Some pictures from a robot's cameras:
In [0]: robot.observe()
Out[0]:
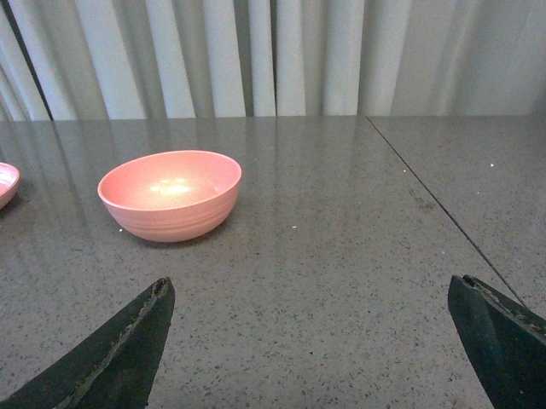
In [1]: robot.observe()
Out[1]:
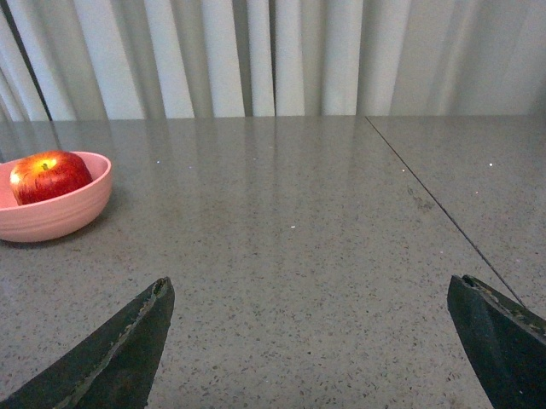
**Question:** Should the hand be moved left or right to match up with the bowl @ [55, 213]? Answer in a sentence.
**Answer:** Horizontally, the bowl @ [55, 213] is offset from the gripper to the left.

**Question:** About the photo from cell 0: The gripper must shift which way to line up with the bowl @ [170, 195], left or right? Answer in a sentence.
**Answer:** Horizontally, the bowl @ [170, 195] is offset from the gripper to the left.

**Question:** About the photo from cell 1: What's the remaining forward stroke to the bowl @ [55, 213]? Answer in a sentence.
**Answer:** The along-axis distance from the fingertips to the bowl @ [55, 213] works out to 6.6 inches.

